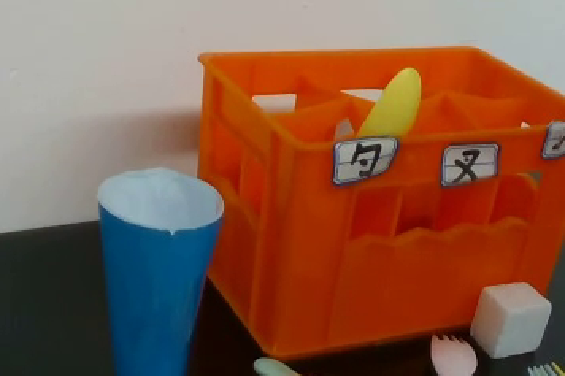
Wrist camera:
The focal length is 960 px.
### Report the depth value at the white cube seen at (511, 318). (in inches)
21.7 inches

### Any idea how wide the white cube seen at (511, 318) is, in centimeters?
4.2 centimeters

